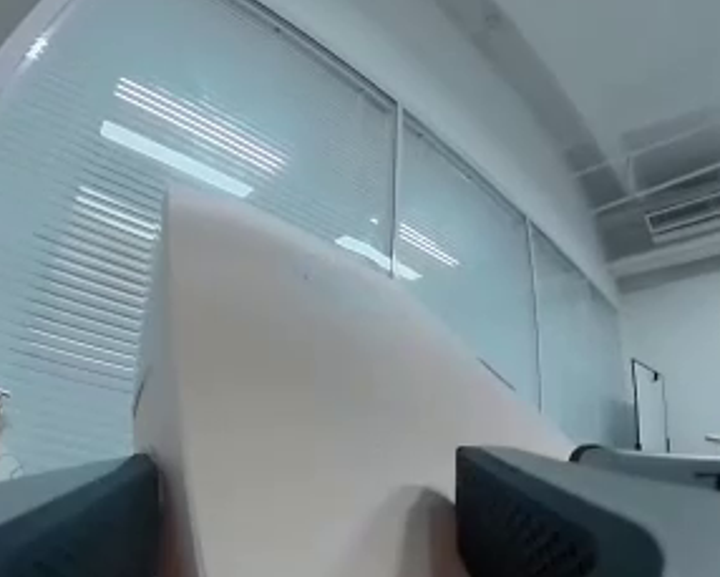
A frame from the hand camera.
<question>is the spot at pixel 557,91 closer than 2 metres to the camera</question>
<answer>No.</answer>
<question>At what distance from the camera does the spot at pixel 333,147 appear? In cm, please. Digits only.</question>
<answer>114.8</answer>
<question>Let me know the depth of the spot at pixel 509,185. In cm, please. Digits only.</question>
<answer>203.0</answer>
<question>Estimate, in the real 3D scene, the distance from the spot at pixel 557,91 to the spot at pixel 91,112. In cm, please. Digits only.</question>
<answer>294.6</answer>
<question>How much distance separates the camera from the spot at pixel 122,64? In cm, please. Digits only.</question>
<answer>70.6</answer>
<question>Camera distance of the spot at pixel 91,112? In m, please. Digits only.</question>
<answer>0.645</answer>
